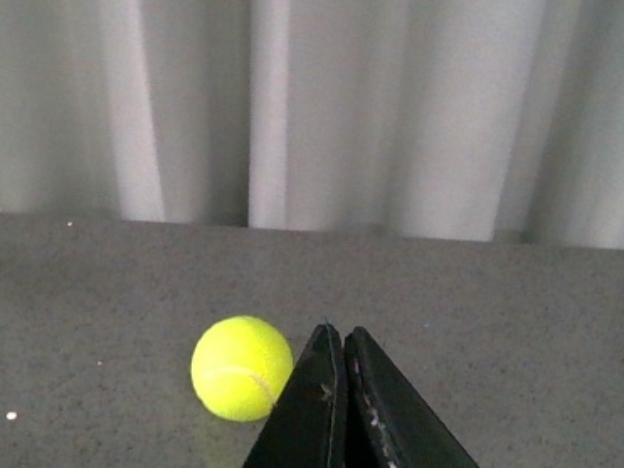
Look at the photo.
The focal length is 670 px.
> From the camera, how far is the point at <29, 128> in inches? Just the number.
24
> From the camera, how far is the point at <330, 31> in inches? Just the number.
21
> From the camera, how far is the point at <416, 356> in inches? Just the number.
21
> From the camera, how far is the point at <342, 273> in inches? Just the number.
24
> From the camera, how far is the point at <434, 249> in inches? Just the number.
25
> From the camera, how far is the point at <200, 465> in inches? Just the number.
17
